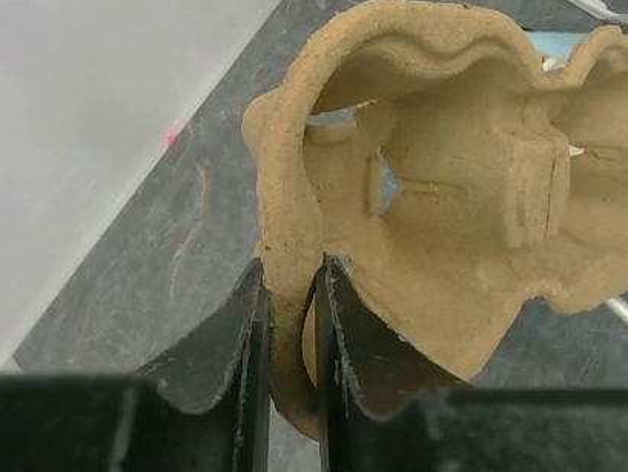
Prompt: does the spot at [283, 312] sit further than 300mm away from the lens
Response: No

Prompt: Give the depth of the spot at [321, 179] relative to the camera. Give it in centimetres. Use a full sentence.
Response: Along the camera's viewing axis, the spot at [321, 179] is 17.8cm out.

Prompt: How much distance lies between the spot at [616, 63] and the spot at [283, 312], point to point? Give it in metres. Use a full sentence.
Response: Measured in 3D, the distance from the spot at [616, 63] to the spot at [283, 312] is 0.153m.

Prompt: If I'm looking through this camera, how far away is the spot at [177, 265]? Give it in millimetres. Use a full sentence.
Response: The camera sees the spot at [177, 265] at a depth of 718mm.

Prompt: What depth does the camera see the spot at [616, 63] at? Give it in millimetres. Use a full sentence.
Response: The distance between the lens and the spot at [616, 63] is 202mm.

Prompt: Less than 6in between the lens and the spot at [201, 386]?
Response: Yes

